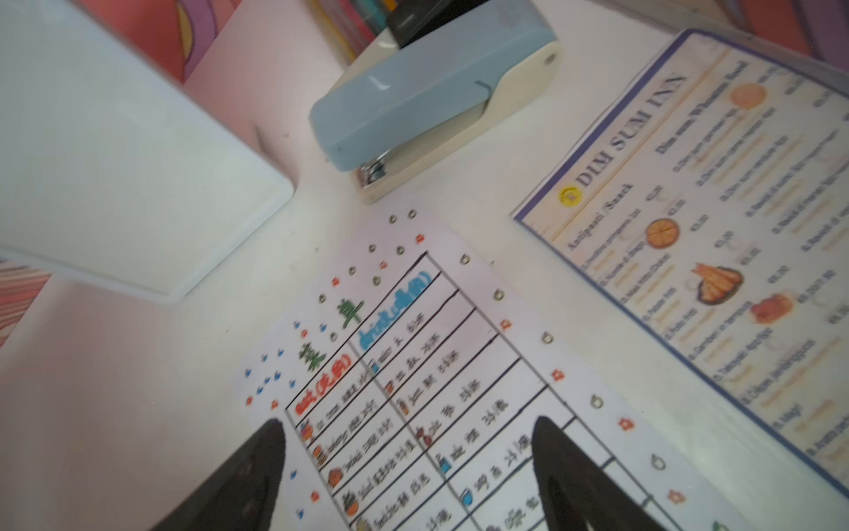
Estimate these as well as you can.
**Question:** Where does the small DIM SUM INN menu @ (717, 257) sit, left or right, with respect to the gripper?
**Answer:** Pretty sure it's right.

**Question:** How far do I shift left or right to line up with the light-blue stapler @ (427, 101)? In cm, please.
**Answer:** Roughly 0.8 cm to the right.

**Question:** Camera-to-light-blue stapler @ (427, 101) range? In cm, please.
**Answer:** Close to 17.5 cm.

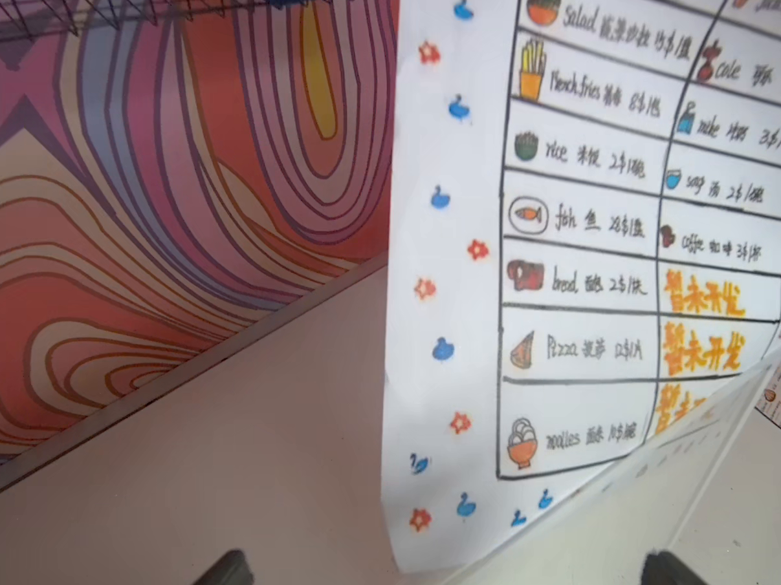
**Question:** Where does the white menu @ (580, 216) sit, left or right, with respect to the gripper?
**Answer:** Pretty sure it's right.

**Question:** Camera-to-white menu @ (580, 216) range? In cm, please.
**Answer:** Close to 13.3 cm.

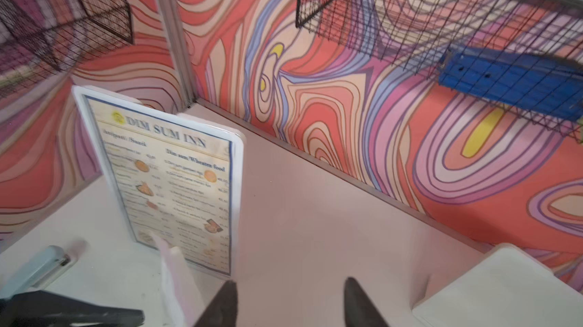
**Question:** Where does the empty white upright holder @ (525, 311) sit, left or right, with respect to the gripper?
**Answer:** Pretty sure it's right.

**Question:** Camera-to-empty white upright holder @ (525, 311) range? In cm, please.
**Answer:** Close to 32.3 cm.

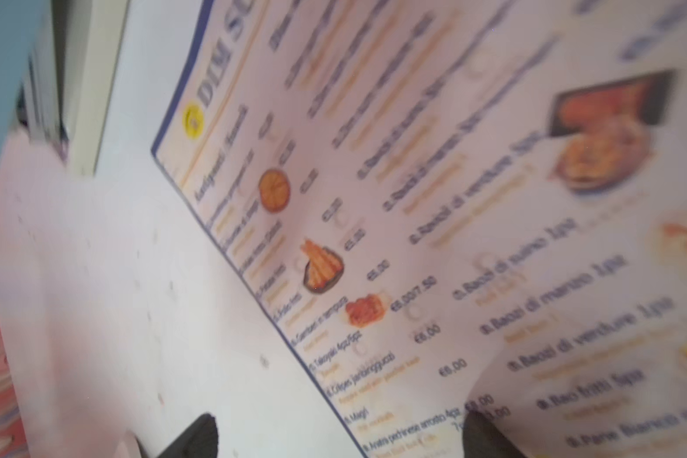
**Question:** Where does the small menu @ (481, 227) sit, left or right, with respect to the gripper?
**Answer:** Pretty sure it's right.

**Question:** Camera-to-small menu @ (481, 227) range? In cm, please.
**Answer:** Close to 8.1 cm.

